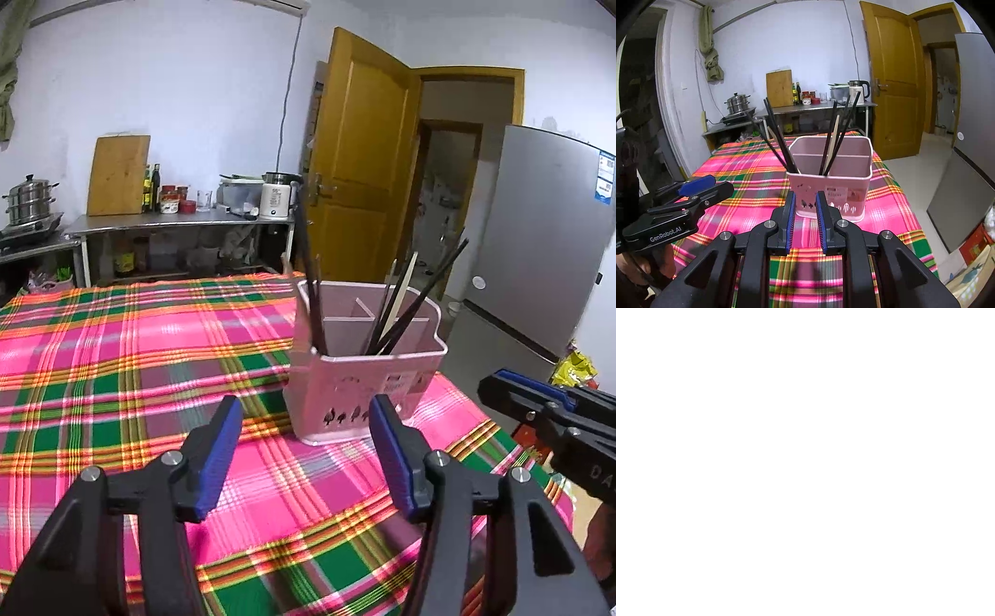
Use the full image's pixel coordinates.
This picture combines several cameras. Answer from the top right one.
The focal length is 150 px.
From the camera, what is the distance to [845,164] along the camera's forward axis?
0.839 feet

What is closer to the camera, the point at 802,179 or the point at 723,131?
the point at 802,179

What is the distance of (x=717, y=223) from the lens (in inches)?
11.20

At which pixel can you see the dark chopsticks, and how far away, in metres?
(779, 140), 0.247 metres

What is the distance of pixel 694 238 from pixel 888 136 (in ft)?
5.969

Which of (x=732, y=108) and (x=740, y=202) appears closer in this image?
(x=740, y=202)

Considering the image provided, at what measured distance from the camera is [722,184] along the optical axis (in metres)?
0.137

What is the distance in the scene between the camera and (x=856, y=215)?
0.257 meters

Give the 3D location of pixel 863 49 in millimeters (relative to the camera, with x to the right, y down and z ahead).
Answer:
(727, -1348, 1312)

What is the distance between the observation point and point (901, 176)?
1352 mm

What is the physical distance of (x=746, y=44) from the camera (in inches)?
50.07

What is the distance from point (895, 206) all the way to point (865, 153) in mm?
137

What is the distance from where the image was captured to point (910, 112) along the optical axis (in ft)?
4.416

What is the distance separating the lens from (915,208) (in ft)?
3.107

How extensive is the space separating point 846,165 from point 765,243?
217 millimetres

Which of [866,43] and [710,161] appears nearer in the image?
[710,161]

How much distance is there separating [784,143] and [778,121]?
1.448 metres

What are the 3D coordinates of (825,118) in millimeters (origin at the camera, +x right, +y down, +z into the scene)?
(252, -484, 1668)
